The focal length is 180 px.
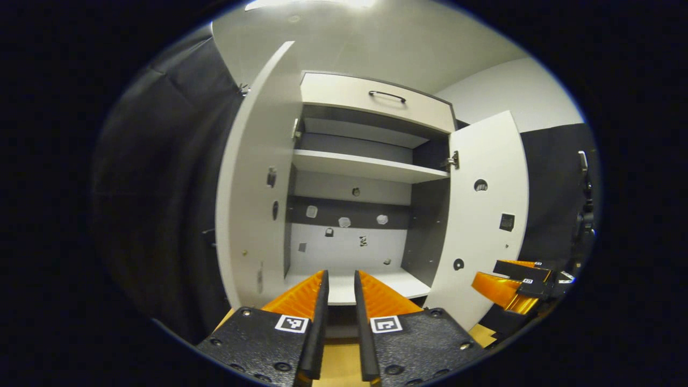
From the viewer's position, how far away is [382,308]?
7.2 cm

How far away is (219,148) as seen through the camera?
8.59 inches

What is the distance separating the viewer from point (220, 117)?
0.20 meters

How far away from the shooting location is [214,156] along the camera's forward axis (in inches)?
8.24

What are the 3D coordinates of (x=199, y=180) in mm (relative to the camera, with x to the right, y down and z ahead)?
(-210, -25, 184)

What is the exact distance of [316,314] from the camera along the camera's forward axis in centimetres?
6.5

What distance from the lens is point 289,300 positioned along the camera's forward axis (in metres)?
0.08

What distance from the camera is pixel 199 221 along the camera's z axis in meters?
0.18

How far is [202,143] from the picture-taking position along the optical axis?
0.582ft

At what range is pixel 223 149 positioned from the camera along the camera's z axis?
22.9cm

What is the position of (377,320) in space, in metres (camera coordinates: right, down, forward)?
(0.014, 0.061, 0.055)
